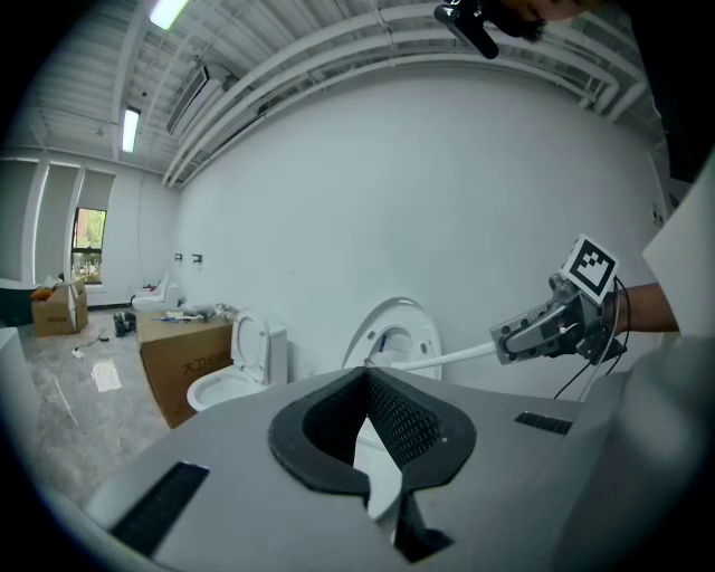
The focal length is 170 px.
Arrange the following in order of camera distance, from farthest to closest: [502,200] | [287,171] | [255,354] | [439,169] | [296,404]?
[287,171]
[255,354]
[439,169]
[502,200]
[296,404]

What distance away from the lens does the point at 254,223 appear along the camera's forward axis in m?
1.245

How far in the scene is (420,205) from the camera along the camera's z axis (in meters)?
0.770

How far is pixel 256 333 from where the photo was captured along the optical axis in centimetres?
89.4

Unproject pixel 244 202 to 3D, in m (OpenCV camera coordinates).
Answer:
(-1.116, -0.781, 1.324)

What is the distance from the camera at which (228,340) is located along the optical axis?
1.021 meters

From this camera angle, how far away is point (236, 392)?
80.6 centimetres

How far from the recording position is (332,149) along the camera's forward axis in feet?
3.173

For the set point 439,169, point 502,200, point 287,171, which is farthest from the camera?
point 287,171

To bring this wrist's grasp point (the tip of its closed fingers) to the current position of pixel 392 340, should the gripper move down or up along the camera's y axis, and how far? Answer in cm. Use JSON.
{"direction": "down", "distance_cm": 20.8}

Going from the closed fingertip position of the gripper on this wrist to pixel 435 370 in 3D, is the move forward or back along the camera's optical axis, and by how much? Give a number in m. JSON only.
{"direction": "forward", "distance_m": 0.503}

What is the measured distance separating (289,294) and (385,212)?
31.25 inches

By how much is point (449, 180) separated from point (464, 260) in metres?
0.412

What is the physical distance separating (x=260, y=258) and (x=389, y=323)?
1087 mm

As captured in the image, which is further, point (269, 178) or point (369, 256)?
point (269, 178)

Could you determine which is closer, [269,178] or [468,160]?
[468,160]

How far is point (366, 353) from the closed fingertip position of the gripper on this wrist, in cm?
67.1

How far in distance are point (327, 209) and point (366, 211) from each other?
0.261 m

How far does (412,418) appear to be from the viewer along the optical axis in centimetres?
6.5

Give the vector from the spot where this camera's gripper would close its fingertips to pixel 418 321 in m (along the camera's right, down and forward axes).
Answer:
(0.250, 0.113, 0.628)

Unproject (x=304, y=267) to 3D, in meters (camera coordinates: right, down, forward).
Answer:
(-0.364, -0.110, 1.040)

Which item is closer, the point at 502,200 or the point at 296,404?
the point at 296,404

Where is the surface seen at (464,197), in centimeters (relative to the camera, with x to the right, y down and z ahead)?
(49.2, -42.2, 68.7)

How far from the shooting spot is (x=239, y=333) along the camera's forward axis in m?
0.959

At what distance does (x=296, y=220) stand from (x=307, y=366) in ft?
3.265

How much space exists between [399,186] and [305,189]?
2.124 ft

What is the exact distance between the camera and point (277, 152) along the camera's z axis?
118.4 cm
